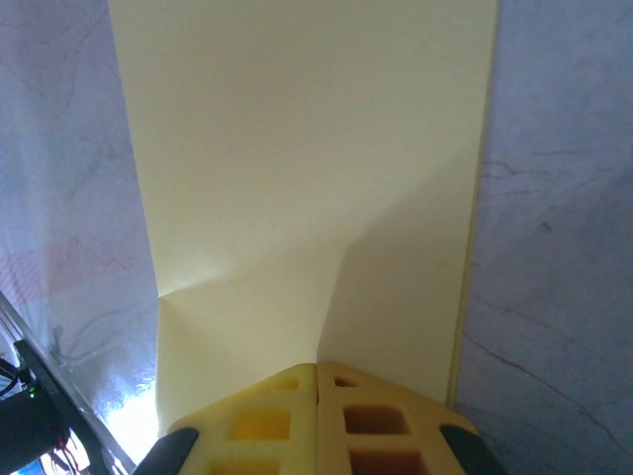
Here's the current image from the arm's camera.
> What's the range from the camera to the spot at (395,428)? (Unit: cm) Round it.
The spot at (395,428) sits about 7 centimeters away.
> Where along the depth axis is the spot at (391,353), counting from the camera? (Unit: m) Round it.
Somewhere near 0.08 meters.
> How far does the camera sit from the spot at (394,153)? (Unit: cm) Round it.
Roughly 6 centimeters.
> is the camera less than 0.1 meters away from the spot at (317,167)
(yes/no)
Yes.
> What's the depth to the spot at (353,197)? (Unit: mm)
Looks like 71 millimeters.
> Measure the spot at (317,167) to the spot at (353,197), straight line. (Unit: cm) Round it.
The distance is about 1 centimeter.
